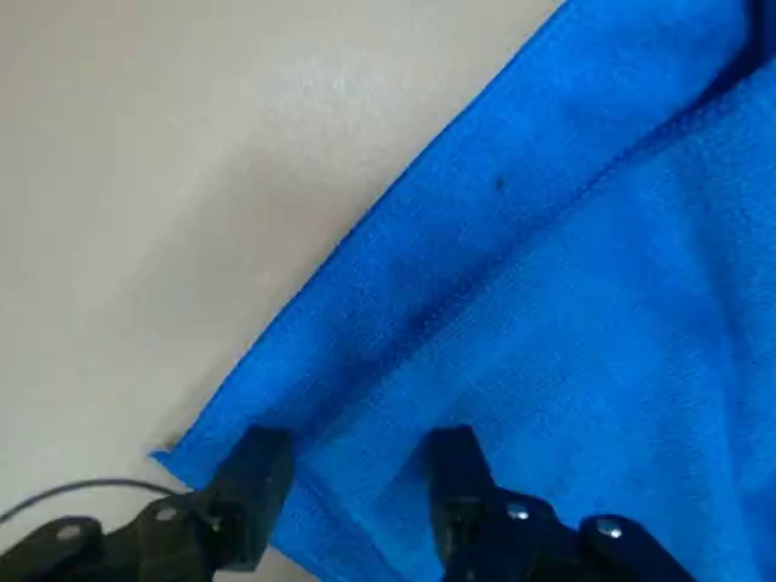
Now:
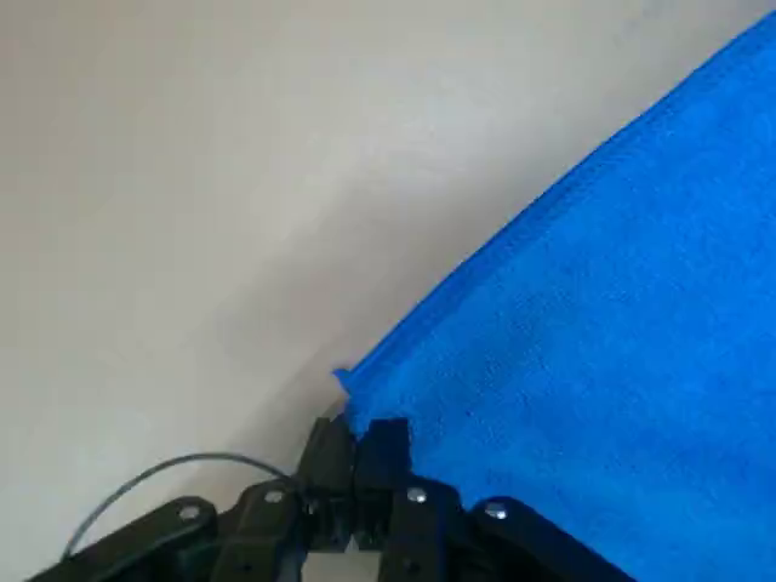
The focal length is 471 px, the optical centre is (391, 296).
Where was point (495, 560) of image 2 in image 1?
on the gripper
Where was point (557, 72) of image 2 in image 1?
[352, 37]
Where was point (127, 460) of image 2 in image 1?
out of view
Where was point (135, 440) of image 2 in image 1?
out of view
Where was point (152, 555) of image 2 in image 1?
on the gripper
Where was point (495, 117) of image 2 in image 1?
[283, 97]
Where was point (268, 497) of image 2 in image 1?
on the gripper
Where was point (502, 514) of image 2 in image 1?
on the gripper
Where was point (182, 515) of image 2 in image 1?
on the gripper
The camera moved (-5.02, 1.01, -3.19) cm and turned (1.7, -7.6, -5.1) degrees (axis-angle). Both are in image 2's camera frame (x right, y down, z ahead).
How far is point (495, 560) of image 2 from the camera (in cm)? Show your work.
Match in image 1: it moves with the camera, so can't triangulate
Depth ≈ 9.5 cm
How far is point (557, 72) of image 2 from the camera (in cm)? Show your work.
Match in image 1: (352, 37)
Lens distortion: small
With the camera's turn undone = (352, 37) rotated by (-1.7, 7.6, 5.1) degrees = (437, 55)
Disparity in x = 437 - 557 = -120 px
Pixels from centre = 437 - 391 = 46 px
Depth = (focal length × move right - pixels from centre × move ahead) / disparity = (471 × (-5.02) - 46 × (-3.19)) / (-120) = (-2364.42 - (-146.74)) / (-120) = -2217.68 / (-120) = 18.5 cm
